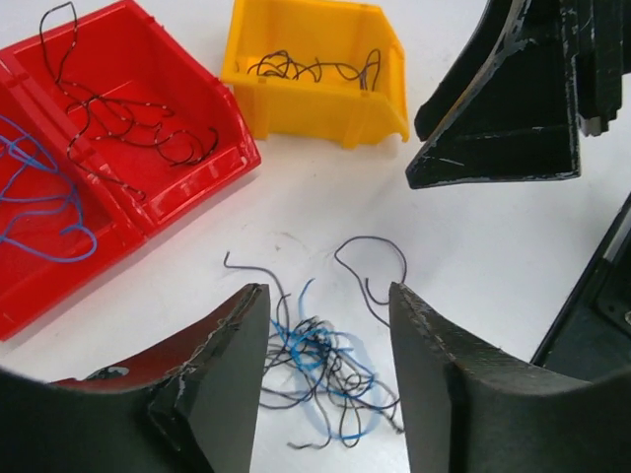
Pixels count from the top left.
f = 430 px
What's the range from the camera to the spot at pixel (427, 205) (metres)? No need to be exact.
0.42 m
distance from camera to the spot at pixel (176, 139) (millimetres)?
413 mm
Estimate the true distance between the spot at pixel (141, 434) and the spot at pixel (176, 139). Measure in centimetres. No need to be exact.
40 cm
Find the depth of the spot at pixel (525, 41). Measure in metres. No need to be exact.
0.16 m
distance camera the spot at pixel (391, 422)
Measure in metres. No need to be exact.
0.34 m
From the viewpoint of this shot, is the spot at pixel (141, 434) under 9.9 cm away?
yep
